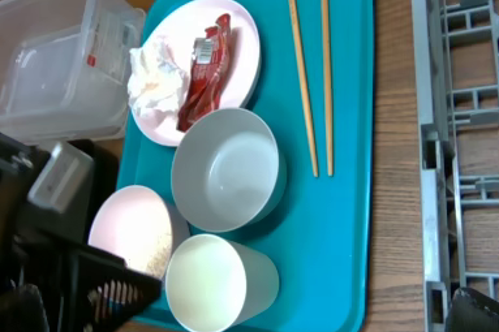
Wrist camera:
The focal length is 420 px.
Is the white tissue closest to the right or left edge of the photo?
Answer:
left
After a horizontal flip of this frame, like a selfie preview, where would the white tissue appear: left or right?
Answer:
right
